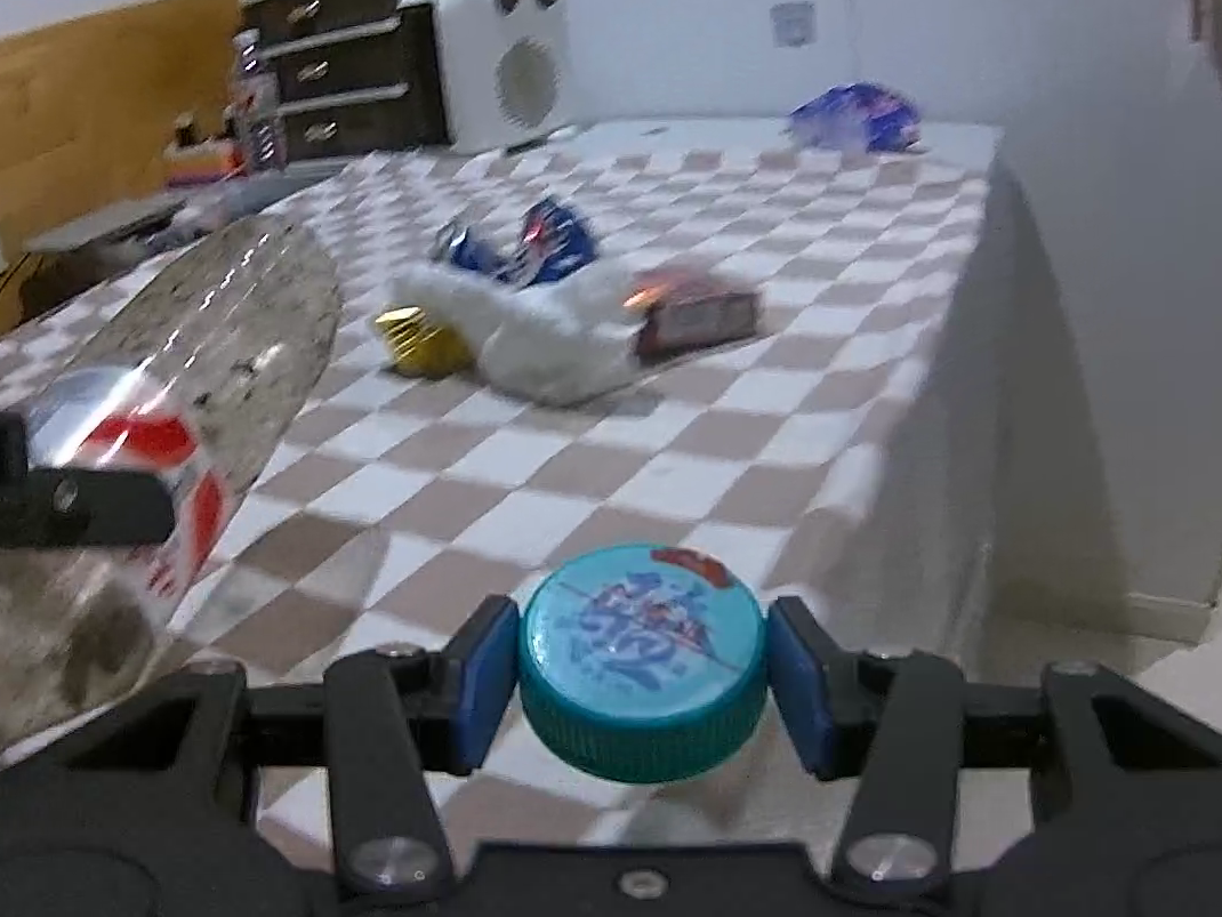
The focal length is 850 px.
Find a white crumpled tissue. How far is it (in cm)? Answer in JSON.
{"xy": [551, 331], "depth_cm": 37.2}
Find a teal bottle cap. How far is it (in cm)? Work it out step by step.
Pixel: (641, 668)
Opposite edges: (519, 664), (764, 664)
Span in pixels = 764 − 519 = 245 px
Real span ≈ 3.6 cm
Distance from the camera = focal length × real span / span in pixels = 850 × 3.6 / 245 = 12.5 cm
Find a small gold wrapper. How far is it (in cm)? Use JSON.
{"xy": [420, 338], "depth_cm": 42.8}
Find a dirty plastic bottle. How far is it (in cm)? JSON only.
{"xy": [198, 391], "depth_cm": 19.1}
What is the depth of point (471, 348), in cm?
42.4
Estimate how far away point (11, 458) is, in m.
0.110
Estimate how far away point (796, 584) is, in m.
0.247
